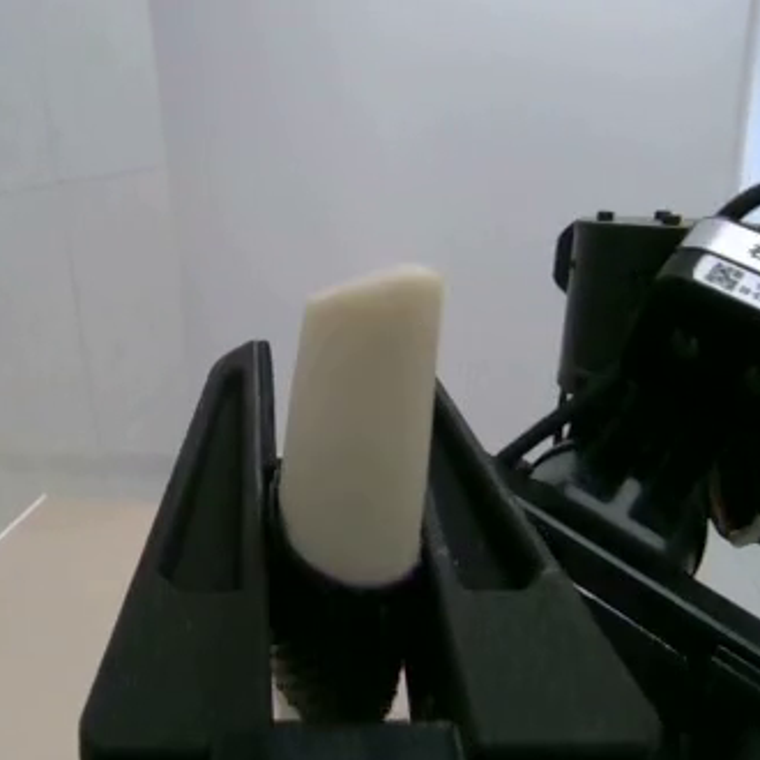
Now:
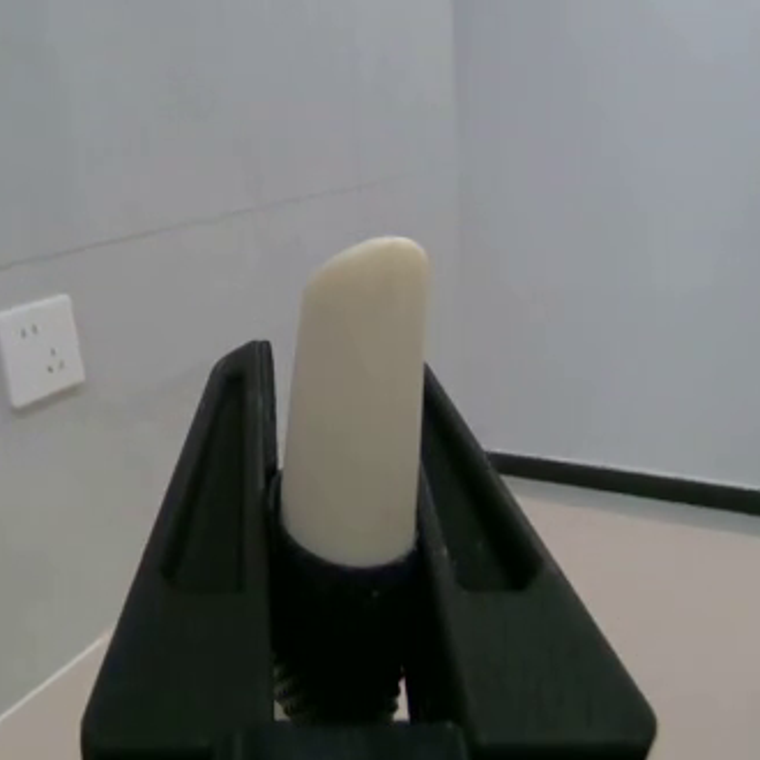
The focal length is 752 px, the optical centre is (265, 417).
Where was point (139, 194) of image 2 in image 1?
out of view
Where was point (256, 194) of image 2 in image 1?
out of view
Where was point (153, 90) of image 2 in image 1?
out of view
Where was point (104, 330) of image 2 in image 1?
out of view
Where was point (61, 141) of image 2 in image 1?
out of view
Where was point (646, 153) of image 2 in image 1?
[357, 171]
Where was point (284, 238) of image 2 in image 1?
out of view
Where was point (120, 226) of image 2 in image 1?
out of view
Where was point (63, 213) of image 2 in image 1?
out of view
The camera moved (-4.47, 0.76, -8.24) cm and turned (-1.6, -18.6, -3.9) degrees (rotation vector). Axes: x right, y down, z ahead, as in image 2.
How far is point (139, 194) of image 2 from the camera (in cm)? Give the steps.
In image 1: out of view, so can't triangulate
Estimated depth: about 65.6 cm
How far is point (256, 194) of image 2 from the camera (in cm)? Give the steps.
In image 1: out of view, so can't triangulate
Estimated depth: about 78.8 cm
